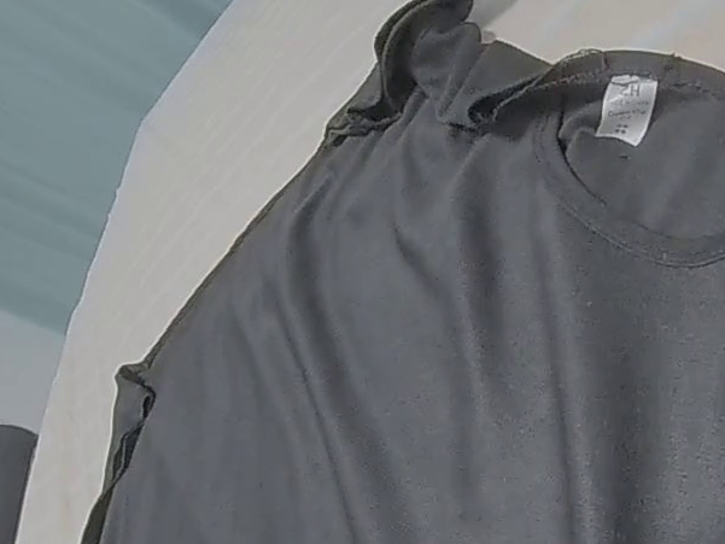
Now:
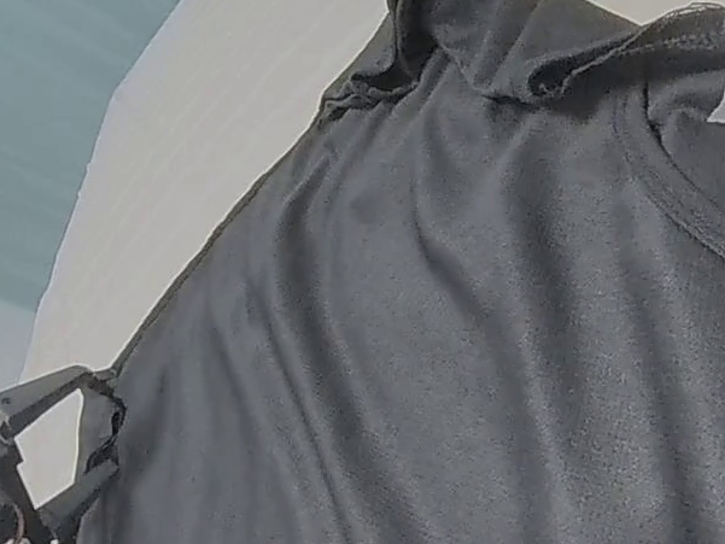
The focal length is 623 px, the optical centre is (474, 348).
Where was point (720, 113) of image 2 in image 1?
[604, 130]
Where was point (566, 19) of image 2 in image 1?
[499, 63]
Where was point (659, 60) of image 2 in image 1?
[568, 92]
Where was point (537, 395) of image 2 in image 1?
[470, 341]
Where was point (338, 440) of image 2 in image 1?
[329, 392]
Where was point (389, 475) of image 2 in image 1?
[365, 413]
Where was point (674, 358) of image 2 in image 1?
[561, 306]
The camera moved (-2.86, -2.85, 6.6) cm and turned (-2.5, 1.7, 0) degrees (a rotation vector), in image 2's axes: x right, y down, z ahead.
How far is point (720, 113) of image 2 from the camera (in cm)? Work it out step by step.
In image 1: (604, 130)
Lens distortion: too large to triangulate
Depth by eye ≈ 17.8 cm
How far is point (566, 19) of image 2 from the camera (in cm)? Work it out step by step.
In image 1: (499, 63)
Lens distortion: too large to triangulate
Depth by eye ≈ 20.8 cm
